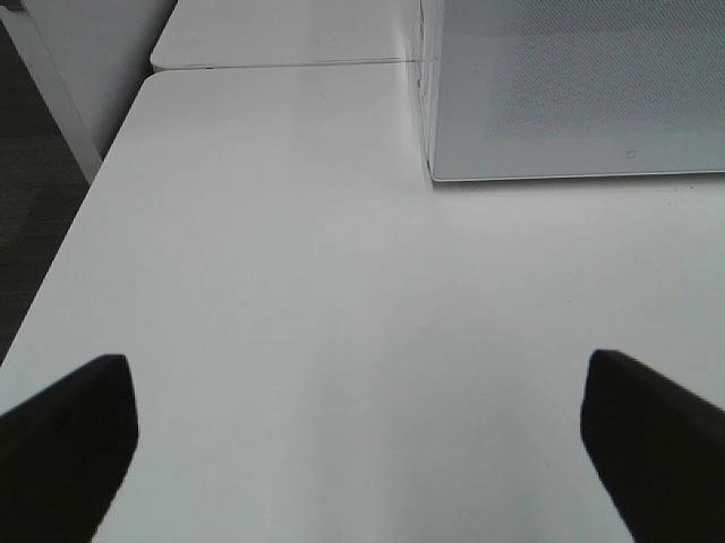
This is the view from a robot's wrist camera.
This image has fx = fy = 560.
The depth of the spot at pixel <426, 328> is 16.7 inches.
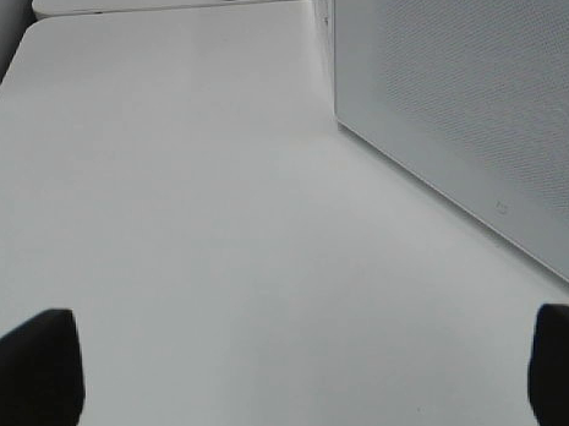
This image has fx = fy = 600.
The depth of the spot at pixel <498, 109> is 14.1 inches.
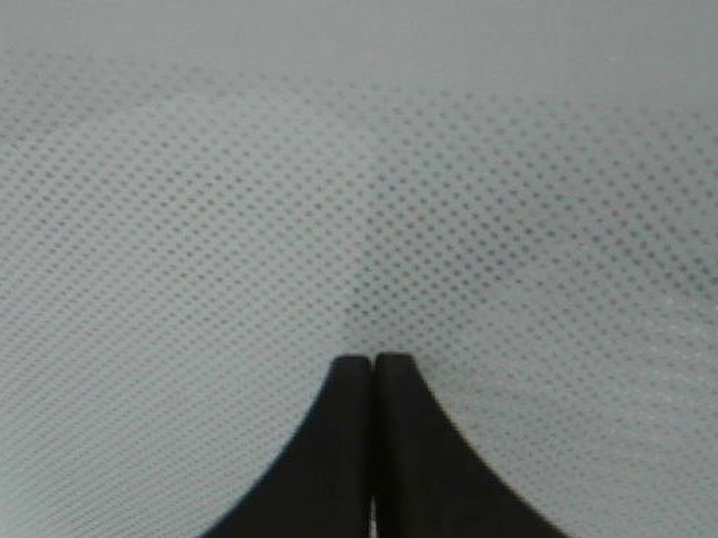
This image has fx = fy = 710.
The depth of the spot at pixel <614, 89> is 4.5 inches.
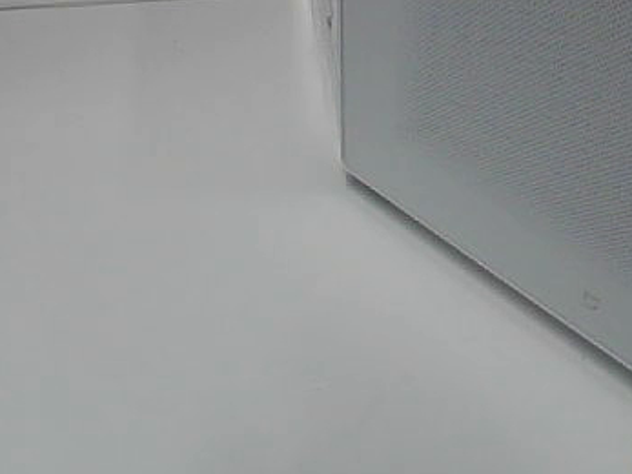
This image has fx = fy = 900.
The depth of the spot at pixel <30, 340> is 17.9 inches.
